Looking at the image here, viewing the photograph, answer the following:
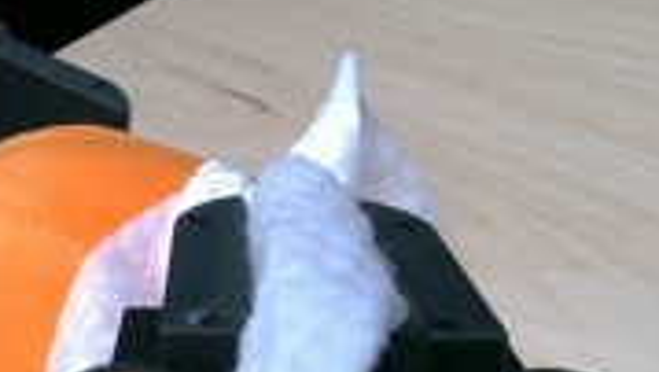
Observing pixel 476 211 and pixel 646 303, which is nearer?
pixel 646 303

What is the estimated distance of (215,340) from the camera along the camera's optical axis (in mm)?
74

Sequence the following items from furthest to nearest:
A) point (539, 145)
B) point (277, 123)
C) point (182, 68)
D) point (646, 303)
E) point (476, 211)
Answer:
1. point (182, 68)
2. point (277, 123)
3. point (539, 145)
4. point (476, 211)
5. point (646, 303)

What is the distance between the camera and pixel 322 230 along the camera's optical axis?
0.286ft

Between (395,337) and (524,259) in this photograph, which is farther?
(524,259)

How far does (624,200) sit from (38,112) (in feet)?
0.642

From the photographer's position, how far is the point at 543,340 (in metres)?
0.240

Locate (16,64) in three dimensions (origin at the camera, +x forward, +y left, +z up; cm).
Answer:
(16.1, 6.6, 2.6)

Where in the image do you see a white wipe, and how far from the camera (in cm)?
(303, 318), 7.6 cm

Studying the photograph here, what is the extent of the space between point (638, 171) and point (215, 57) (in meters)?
0.236

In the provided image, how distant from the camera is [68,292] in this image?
102 mm

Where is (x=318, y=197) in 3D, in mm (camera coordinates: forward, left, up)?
(92, 2, -1)

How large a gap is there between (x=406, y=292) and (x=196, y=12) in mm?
442

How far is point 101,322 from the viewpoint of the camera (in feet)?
0.305

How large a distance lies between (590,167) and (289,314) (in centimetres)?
23.9

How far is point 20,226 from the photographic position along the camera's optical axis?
111mm

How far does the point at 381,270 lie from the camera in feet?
0.279

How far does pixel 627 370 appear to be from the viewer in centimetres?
22.6
